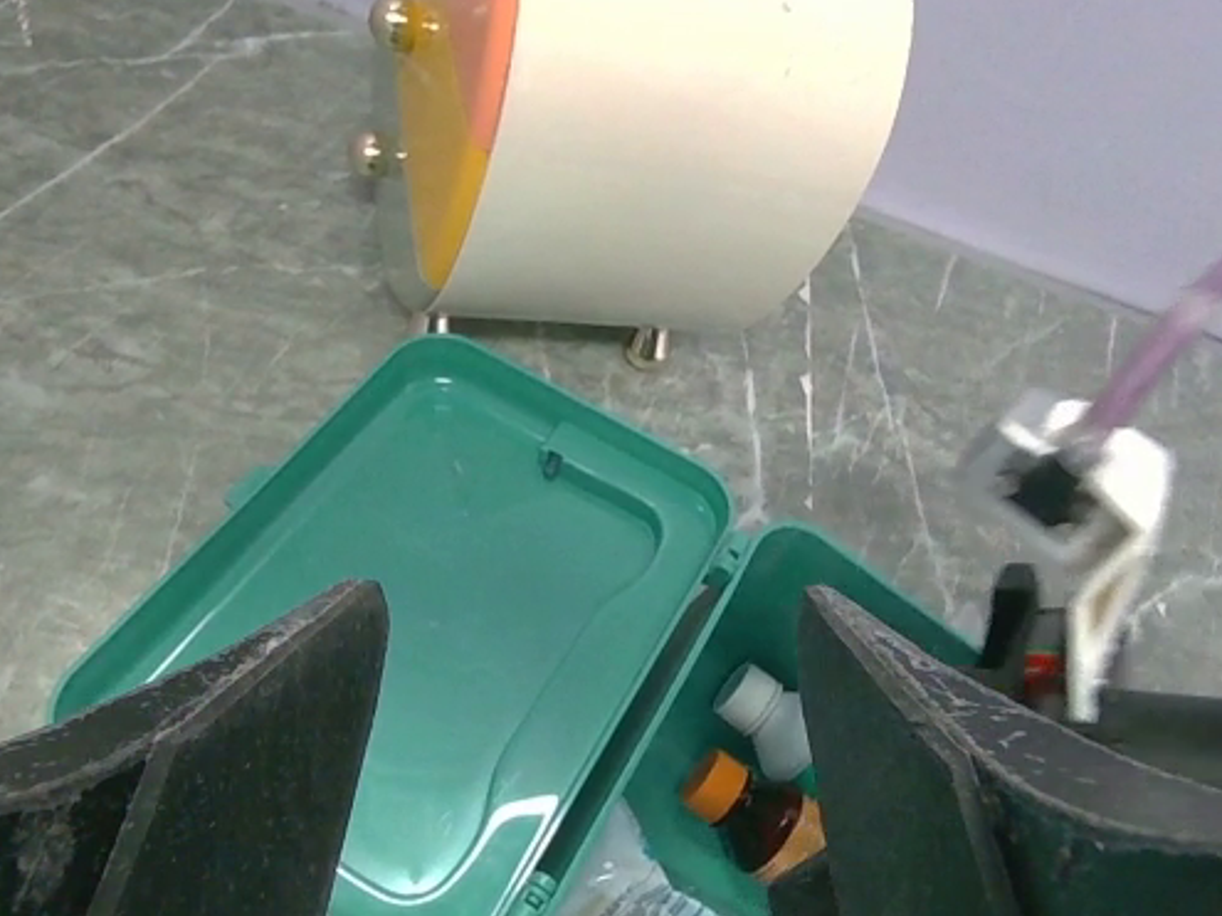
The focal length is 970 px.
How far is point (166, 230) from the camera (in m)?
0.485
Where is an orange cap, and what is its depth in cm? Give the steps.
Pixel: (719, 781)
Opposite edges: (691, 810), (738, 763)
Size in pixels = √((738 − 691)² + (810 − 763)²) = 66 px
True size ≈ 2.8 cm
Distance from the camera = focal length × true size ÷ size in pixels = 970 × 2.8 ÷ 66 = 41.2 cm
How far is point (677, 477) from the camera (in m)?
0.395
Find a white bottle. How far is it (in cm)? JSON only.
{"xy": [754, 702], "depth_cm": 43.8}
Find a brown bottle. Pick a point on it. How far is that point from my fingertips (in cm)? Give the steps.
Where the fingertips would meet: pixel (635, 614), depth ≈ 14.9 cm
Brown bottle: pixel (768, 820), depth ≈ 41.0 cm
Forward = object depth − fingertip depth = 41.0 − 14.9 = 26.1 cm
Right of the fingertips ≈ 5.9 cm
Down from the fingertips ≈ 12.1 cm
Straight-line distance = √(forward² + right² + down²) = √(26.1² + 5.9² + 12.1²) = 29.4 cm
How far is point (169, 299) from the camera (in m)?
0.467
